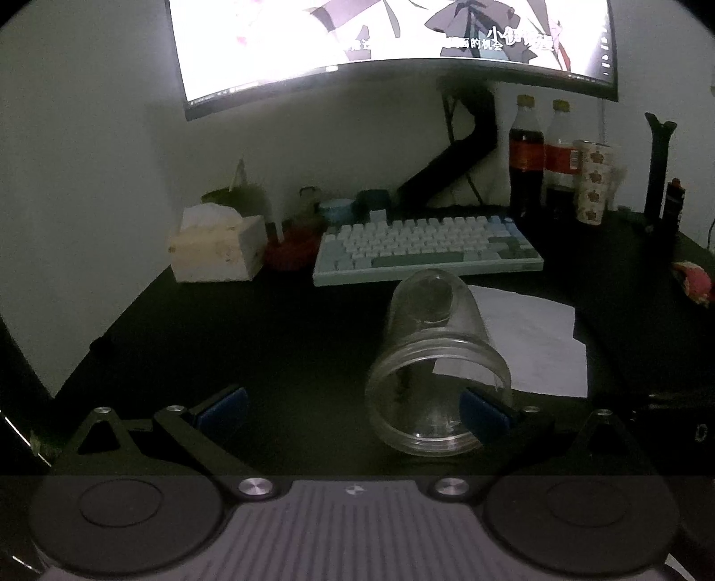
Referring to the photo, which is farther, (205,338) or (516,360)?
(205,338)

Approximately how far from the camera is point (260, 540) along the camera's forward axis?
4.6 cm

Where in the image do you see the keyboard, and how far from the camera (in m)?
[428, 248], 0.441 m

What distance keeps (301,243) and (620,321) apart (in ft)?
1.467

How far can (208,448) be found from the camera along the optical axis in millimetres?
76

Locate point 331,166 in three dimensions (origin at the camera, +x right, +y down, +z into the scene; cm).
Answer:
(-4.2, -29.7, 63.6)

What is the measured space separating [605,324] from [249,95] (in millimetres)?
504

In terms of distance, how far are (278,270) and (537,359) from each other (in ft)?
1.208

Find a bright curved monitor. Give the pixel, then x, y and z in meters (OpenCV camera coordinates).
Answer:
(393, 40), at (0.049, -0.319, 0.294)

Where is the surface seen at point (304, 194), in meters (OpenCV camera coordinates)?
(-0.098, -0.244, 0.654)

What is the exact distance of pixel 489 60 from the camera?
29.6 centimetres

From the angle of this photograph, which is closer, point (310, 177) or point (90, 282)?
point (310, 177)

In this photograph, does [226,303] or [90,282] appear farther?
[90,282]

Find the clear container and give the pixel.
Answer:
(435,366)

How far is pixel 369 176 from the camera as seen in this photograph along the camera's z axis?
643 mm

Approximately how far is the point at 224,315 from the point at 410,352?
29.5 centimetres

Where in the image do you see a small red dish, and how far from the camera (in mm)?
(293, 250), 479 mm

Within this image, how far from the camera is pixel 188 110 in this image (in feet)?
1.122

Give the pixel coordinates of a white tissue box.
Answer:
[216, 248]

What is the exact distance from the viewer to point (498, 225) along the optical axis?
47.5 cm

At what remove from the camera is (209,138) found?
597mm

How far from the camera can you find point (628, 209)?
56.4cm
